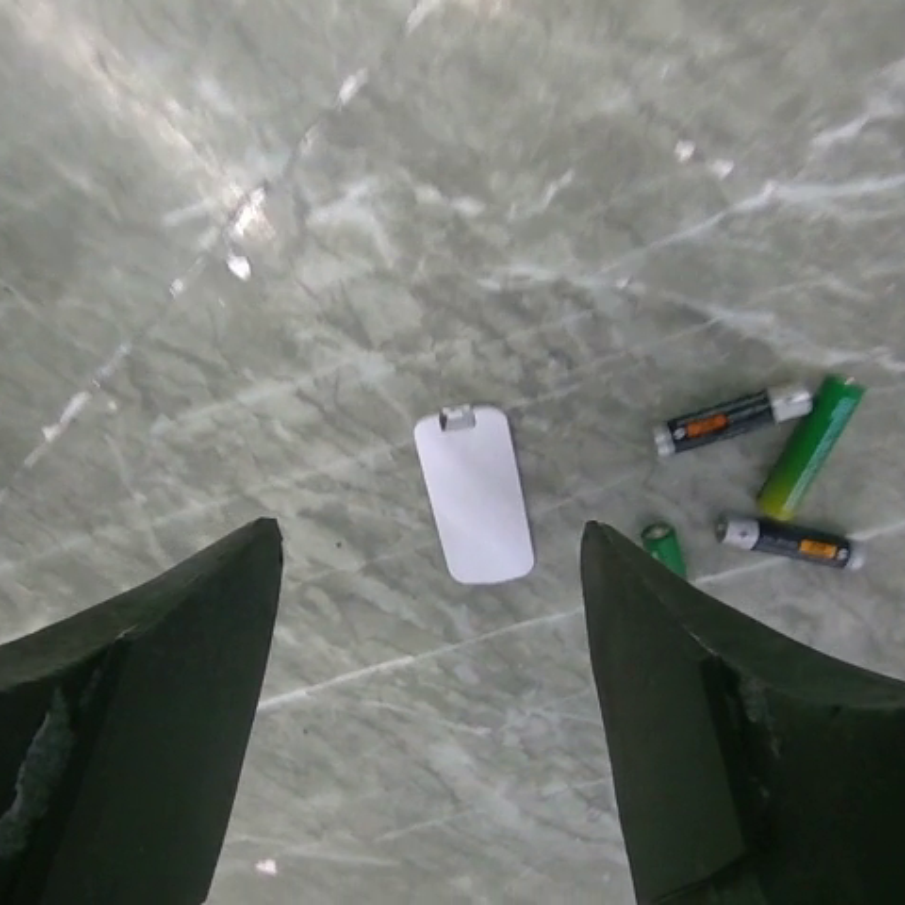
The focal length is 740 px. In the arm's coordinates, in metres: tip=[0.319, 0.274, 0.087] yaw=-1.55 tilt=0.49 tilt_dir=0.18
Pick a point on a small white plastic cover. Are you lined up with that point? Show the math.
Small white plastic cover: at (470, 470)
Going straight down, the gripper lands at: (457, 423)
Offset right in the image ≈ 0.004 m
Offset up in the image ≈ -0.015 m
Image right, in the arm's axes = (cos(yaw), sin(yaw)) = (cos(-1.55), sin(-1.55)) = (0.021, -1.000)
Image up, in the arm's axes = (-sin(yaw), cos(yaw)) = (1.000, 0.021)
Move = offset right × image right + offset up × image up = 0.004 × (0.021, -1.000) + (-0.015) × (1.000, 0.021) = (-0.015, -0.004) m
Target = tip + move = (0.319, 0.274) + (-0.015, -0.004) = (0.304, 0.270) m
Distance to move = √((-0.015)² + (-0.004)²) = 0.016 m
Lined up (within 0.02 m)? 0.016 < 0.02, so yes
